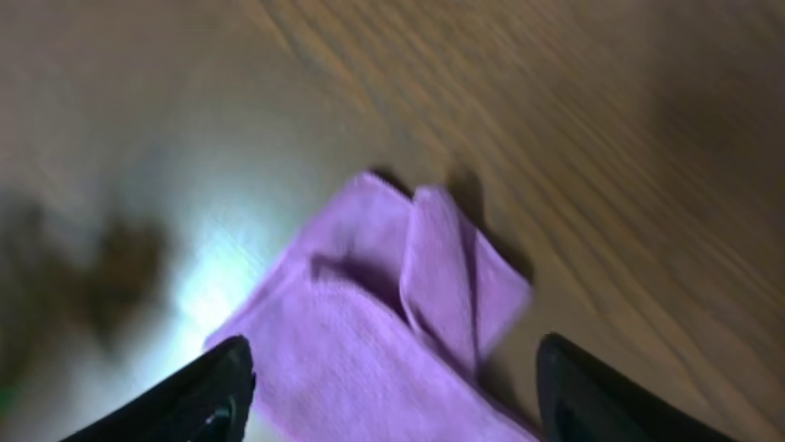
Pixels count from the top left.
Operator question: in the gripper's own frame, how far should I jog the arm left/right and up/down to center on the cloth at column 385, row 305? Left 0.3 cm and down 8.9 cm.
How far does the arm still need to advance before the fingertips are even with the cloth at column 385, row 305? Approximately 14.3 cm.
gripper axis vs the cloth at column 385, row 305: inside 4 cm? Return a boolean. False
